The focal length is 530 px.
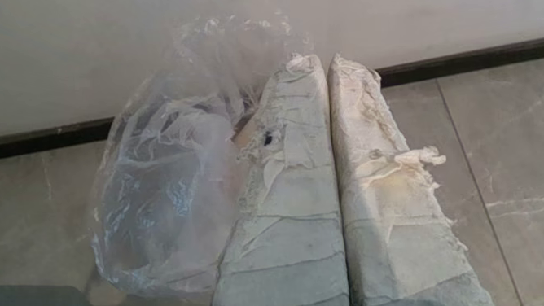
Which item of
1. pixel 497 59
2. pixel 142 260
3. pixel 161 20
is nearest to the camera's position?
pixel 142 260

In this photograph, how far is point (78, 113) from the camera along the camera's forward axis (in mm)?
754

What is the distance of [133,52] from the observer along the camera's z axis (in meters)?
0.647

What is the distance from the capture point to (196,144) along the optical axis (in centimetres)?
50.2

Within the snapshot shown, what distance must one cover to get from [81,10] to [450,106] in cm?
53.1

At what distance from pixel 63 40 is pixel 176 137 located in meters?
0.213

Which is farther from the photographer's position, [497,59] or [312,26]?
[497,59]

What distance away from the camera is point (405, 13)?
2.220 ft

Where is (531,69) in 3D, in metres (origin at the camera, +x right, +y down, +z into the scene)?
(0.404, -0.130, 0.805)

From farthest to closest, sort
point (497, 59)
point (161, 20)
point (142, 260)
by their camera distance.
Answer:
1. point (497, 59)
2. point (161, 20)
3. point (142, 260)

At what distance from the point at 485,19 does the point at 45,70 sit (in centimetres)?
59.3

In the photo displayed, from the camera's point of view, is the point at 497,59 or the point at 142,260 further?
the point at 497,59

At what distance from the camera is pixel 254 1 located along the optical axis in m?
0.601

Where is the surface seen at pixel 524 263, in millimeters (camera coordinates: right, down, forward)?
(325, 141, 689)

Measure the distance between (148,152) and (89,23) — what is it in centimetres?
18.5

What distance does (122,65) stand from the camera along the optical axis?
669 millimetres

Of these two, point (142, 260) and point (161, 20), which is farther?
point (161, 20)

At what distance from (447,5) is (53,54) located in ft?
1.646

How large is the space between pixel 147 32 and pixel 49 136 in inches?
10.82

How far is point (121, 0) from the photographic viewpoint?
1.836 ft

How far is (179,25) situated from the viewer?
615 mm

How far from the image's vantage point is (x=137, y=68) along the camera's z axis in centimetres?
67.9

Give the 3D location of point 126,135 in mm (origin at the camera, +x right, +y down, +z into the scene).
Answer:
(-141, -18, 516)
